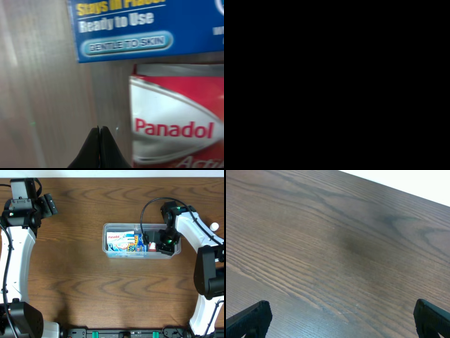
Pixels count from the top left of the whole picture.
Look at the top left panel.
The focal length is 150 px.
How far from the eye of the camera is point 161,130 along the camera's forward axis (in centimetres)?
8.3

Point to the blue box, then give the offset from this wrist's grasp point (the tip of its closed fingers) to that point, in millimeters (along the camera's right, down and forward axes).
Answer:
(147, 28), offset (26, -62, -17)

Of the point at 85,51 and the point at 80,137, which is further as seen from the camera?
the point at 80,137

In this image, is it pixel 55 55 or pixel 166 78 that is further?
pixel 55 55

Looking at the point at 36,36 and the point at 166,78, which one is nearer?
the point at 166,78

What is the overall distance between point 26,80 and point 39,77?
1.4 centimetres

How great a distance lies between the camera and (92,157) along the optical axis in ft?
0.199

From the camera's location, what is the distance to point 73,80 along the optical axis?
126 millimetres

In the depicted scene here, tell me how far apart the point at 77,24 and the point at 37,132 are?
0.386 ft

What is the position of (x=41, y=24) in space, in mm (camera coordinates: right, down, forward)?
(-55, -47, 114)

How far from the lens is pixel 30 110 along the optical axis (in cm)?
14.0

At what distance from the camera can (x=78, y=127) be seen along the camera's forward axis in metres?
0.138

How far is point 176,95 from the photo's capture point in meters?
0.078

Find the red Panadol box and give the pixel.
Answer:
(175,122)

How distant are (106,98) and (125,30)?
63 millimetres

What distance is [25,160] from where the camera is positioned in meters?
0.161

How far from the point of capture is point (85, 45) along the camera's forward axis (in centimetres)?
8.5

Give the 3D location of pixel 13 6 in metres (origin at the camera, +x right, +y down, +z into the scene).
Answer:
(-0.078, -0.061, 0.113)
